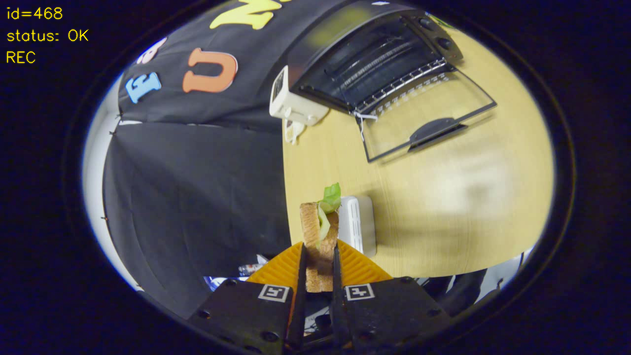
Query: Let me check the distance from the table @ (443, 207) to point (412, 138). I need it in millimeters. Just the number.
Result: 144
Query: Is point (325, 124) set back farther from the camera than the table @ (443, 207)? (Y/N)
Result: Y
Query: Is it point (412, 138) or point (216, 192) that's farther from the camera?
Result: point (216, 192)
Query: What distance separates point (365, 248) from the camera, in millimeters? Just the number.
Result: 236
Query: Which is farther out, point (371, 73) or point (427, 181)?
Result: point (371, 73)
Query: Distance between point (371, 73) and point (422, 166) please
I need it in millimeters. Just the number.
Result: 274
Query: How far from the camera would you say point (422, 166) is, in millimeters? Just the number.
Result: 238
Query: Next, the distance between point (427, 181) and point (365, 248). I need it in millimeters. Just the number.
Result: 167
